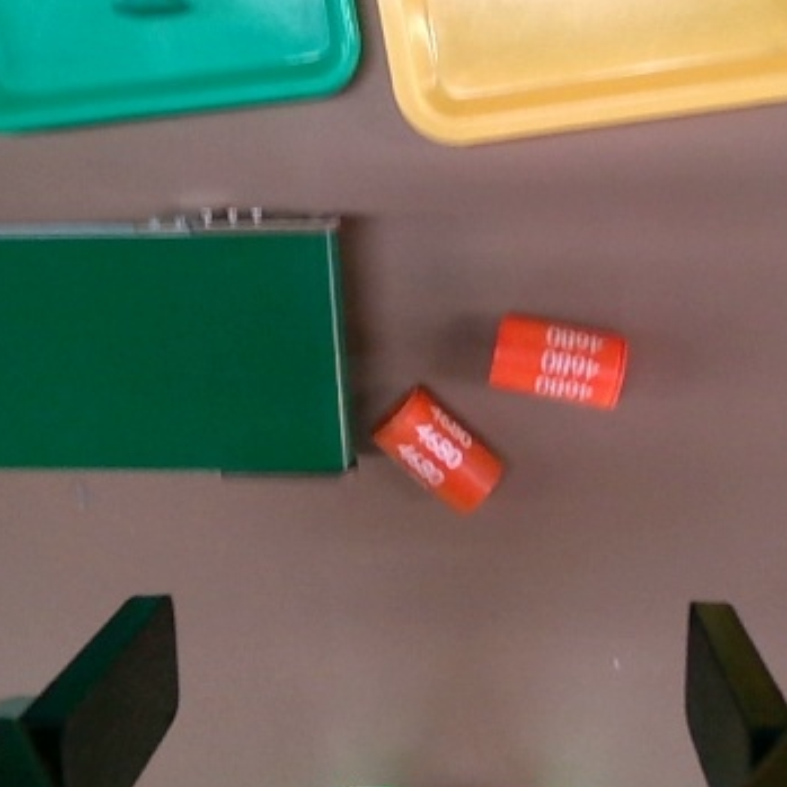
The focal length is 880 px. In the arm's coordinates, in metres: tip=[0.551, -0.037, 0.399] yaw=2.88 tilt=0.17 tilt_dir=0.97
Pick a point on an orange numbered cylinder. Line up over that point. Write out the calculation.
Orange numbered cylinder: at (418, 436)
Where the gripper would land: (508, 228)
Gap right in the image ~ -0.059 m
Gap up in the image ~ -0.131 m
Image right, in the arm's axes = (cos(yaw), sin(yaw)) = (cos(2.88), sin(2.88)) = (-0.966, 0.259)
Image up, in the arm's axes = (-sin(yaw), cos(yaw)) = (-0.259, -0.966)
Move = gap right * image right + gap up * image up = -0.059 * (-0.966, 0.259) + (-0.131) * (-0.259, -0.966) = (0.091, 0.111) m
Target = tip + move = (0.551, -0.037) + (0.091, 0.111) = (0.642, 0.074) m
Distance to move = sqrt(0.091**2 + 0.111**2) = 0.144 m
Lined up already (within 0.02 m)? 0.144 >= 0.02, so no
